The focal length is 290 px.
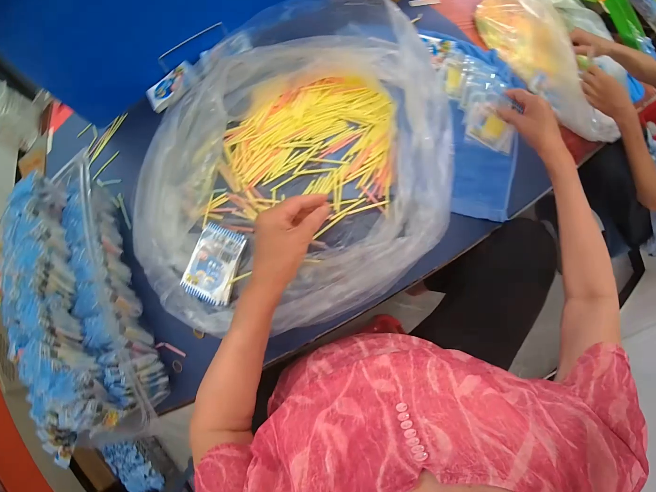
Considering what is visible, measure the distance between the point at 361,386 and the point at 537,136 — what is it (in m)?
0.387

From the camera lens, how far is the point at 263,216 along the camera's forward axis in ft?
1.063

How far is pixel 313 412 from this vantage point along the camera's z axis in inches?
10.48

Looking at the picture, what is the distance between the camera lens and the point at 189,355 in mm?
406

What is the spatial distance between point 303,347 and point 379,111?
38.6cm

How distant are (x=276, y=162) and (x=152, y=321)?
341mm

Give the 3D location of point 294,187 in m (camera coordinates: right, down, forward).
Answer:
(-0.052, -0.089, 0.435)

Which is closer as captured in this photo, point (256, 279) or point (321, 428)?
point (321, 428)

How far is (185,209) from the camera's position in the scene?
43.1 cm

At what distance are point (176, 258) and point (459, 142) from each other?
0.487 meters

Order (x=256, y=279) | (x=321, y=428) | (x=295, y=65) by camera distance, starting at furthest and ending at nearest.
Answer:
1. (x=295, y=65)
2. (x=256, y=279)
3. (x=321, y=428)

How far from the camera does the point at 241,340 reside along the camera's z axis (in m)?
0.301

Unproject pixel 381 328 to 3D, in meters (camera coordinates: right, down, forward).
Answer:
(0.165, 0.263, 0.885)

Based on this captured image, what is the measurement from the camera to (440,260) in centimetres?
41.3

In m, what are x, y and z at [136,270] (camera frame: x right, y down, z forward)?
(-0.347, 0.046, 0.436)

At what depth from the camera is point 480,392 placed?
22.8 centimetres

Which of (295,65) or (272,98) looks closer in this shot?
(295,65)

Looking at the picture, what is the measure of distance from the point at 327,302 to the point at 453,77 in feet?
1.431

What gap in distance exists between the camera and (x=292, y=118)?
43.2 centimetres

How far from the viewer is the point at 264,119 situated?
1.427 ft

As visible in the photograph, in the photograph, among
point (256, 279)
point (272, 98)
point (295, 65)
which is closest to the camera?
point (256, 279)

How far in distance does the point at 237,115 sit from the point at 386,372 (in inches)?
17.71
